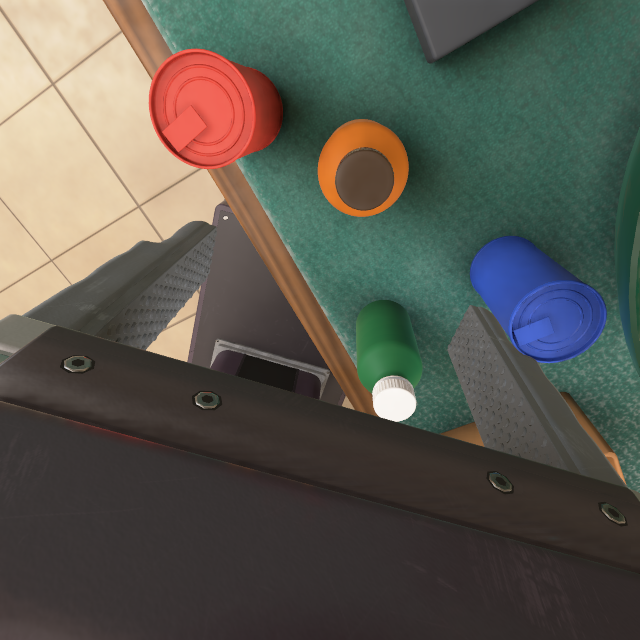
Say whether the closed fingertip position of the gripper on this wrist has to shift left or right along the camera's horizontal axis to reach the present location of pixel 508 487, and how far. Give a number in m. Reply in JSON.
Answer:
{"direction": "right", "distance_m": 0.024}

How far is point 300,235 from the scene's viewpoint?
0.383m

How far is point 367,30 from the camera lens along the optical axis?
312 mm

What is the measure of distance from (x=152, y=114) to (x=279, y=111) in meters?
0.112

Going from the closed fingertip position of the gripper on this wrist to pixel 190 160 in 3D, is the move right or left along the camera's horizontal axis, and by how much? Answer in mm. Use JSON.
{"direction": "left", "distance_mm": 86}

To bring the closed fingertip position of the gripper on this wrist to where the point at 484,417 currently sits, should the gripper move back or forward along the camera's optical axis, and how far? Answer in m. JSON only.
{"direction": "back", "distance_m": 0.041}

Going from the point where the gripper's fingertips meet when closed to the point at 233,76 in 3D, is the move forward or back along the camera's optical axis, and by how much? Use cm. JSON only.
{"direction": "forward", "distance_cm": 5.2}

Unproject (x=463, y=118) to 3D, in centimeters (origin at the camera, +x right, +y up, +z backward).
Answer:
(11.2, 15.7, -33.3)

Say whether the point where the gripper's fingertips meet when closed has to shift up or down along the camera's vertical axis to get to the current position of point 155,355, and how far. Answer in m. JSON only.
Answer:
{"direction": "down", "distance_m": 0.019}

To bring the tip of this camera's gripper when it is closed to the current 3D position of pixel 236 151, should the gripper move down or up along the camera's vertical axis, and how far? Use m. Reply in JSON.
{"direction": "up", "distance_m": 0.088}

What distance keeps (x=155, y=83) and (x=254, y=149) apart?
0.075 metres

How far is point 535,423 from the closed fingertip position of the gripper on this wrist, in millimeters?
95

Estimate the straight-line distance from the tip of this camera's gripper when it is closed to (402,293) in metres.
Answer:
0.227

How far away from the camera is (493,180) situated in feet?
1.155

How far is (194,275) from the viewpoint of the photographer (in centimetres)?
16.0

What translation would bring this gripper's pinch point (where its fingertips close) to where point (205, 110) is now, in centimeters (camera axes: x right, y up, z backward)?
(-7.4, 10.8, -6.1)

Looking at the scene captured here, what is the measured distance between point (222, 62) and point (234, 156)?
0.159 feet

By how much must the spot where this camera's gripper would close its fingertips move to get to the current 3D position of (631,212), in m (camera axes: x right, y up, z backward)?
(0.158, 0.045, -0.042)

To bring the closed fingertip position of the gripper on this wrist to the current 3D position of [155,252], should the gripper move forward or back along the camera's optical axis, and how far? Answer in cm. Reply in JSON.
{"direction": "back", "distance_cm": 5.0}

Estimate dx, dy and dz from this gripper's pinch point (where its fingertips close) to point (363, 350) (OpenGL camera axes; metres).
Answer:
(0.027, -0.037, -0.154)
